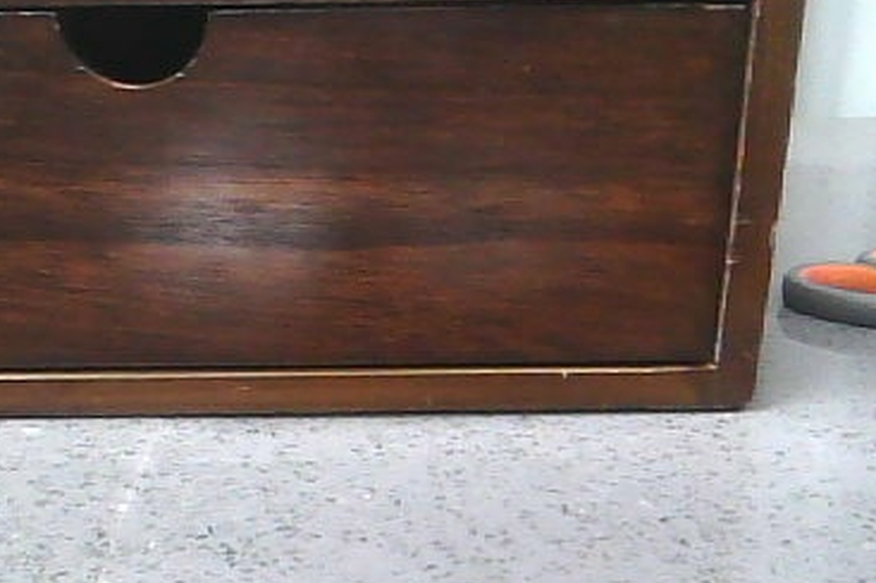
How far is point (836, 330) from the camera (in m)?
0.41
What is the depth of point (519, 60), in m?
0.31
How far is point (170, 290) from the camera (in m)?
0.33
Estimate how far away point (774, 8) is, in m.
0.30
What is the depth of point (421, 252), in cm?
33.1
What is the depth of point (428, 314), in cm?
33.7
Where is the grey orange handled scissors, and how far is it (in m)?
(874, 287), 0.437 m
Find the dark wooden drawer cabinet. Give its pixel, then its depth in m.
(526, 146), 0.318 m
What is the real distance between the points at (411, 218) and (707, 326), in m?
0.09
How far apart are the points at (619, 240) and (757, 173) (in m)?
0.04
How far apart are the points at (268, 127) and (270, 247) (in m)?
0.03
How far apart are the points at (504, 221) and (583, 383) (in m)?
0.05
